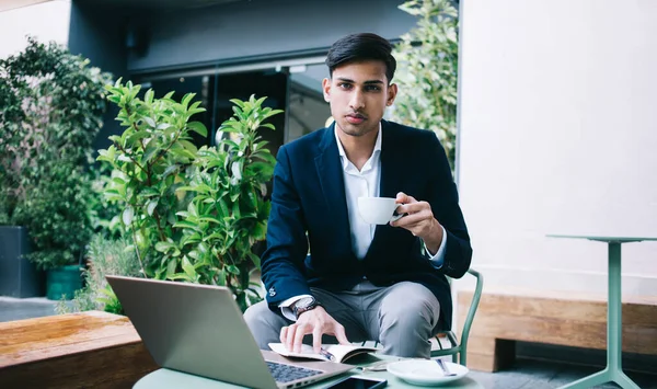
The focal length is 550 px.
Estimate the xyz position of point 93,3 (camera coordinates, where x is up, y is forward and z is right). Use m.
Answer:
(1.57, 4.55, -1.93)

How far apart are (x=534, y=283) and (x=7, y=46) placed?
12.0 feet

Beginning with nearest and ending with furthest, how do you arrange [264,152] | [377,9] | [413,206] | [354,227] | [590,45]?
[413,206], [354,227], [264,152], [590,45], [377,9]

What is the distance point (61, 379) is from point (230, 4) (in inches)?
169

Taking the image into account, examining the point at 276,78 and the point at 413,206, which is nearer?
the point at 413,206

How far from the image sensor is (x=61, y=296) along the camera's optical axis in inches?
142

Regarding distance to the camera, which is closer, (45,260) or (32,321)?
(32,321)

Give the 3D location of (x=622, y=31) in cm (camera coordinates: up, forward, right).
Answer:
(101, 343, 183)

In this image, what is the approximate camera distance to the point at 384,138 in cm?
177

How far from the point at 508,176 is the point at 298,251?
7.90ft

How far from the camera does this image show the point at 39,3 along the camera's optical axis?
3727 mm

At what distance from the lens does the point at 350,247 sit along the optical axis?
1.65 meters

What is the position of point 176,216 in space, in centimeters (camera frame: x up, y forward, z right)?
(-11, 267, -73)

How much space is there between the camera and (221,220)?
96.3 inches

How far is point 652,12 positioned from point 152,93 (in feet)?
9.75

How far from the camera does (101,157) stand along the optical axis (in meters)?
2.70

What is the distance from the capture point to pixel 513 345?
347cm

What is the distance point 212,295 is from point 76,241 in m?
3.68

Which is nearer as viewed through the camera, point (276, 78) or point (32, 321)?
point (32, 321)

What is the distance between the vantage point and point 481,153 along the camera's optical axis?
3768 millimetres

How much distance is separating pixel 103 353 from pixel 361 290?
31.4 inches

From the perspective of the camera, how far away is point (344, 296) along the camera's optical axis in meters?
1.67

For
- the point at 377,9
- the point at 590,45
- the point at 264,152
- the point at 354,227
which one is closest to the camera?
the point at 354,227
